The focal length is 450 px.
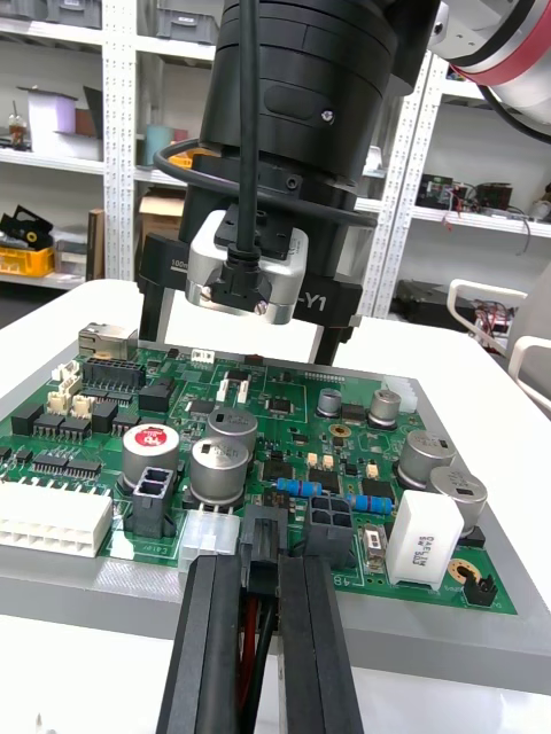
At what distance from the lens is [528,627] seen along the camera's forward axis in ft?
0.389

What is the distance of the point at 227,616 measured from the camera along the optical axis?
87mm

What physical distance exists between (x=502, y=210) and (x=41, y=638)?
9.199ft

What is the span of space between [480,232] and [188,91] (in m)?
1.750

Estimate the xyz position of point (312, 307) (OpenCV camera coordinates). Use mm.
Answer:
(21, -29, 228)

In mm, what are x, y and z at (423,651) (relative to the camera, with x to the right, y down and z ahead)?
(39, 73, 114)

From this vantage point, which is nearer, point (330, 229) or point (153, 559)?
point (153, 559)

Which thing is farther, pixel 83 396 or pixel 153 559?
pixel 83 396

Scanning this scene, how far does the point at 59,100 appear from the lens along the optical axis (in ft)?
6.917

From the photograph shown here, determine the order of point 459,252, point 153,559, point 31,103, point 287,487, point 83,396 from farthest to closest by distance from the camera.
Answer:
point 459,252 > point 31,103 > point 83,396 > point 287,487 > point 153,559

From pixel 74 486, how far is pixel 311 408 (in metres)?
0.106

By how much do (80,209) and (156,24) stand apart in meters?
0.972

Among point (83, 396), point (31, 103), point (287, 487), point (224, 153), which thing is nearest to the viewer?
point (287, 487)

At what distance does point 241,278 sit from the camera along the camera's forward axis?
0.146 meters

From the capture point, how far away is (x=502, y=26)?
0.248 metres

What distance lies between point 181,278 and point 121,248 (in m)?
2.222

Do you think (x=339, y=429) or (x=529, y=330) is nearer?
(x=339, y=429)

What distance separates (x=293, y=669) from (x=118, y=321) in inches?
24.58

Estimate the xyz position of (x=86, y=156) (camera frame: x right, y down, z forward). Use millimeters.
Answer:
(-910, -1030, 2198)

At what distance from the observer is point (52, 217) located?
2.491 metres

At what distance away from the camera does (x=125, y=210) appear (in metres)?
2.197

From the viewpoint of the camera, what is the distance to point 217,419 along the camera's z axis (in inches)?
6.60

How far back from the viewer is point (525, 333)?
125.0cm
